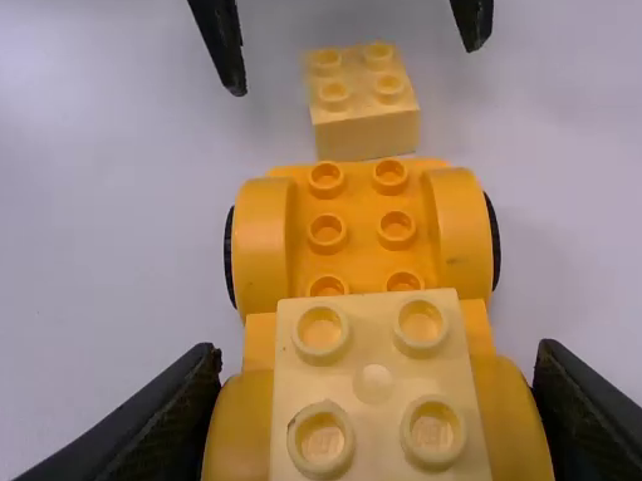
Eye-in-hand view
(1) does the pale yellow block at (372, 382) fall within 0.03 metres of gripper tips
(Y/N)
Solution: Y
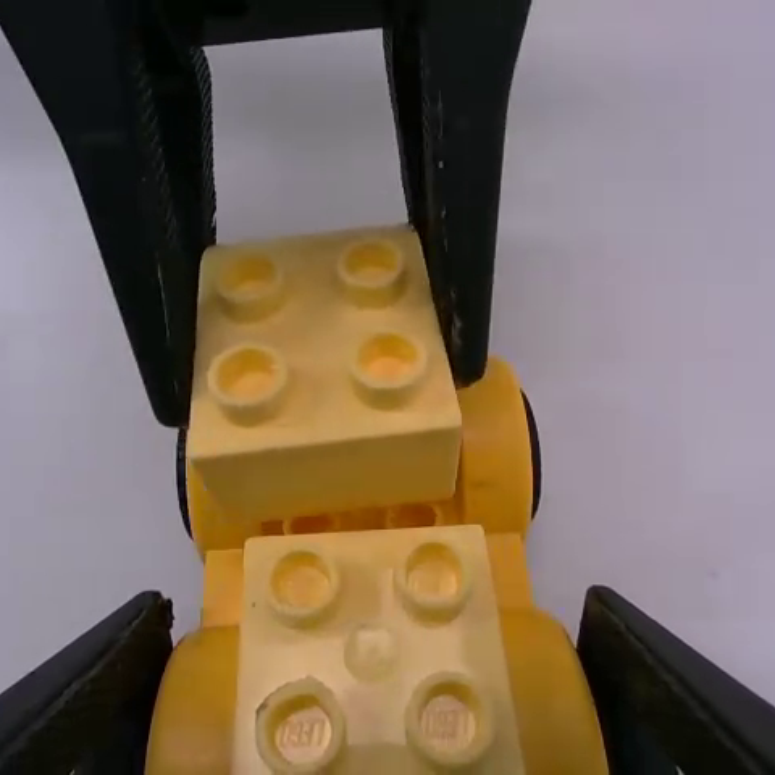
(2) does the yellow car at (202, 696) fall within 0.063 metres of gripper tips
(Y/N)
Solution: Y
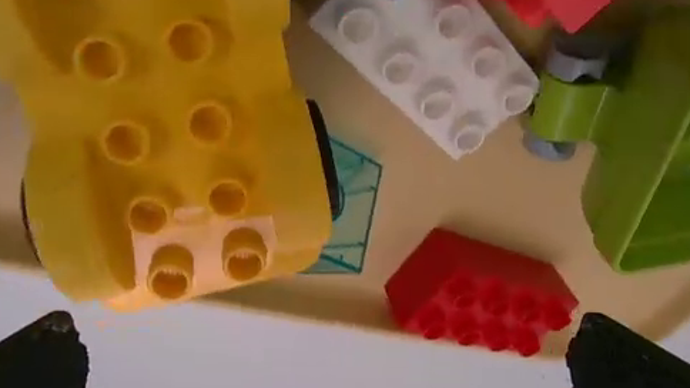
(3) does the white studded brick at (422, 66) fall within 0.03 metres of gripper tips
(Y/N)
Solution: N
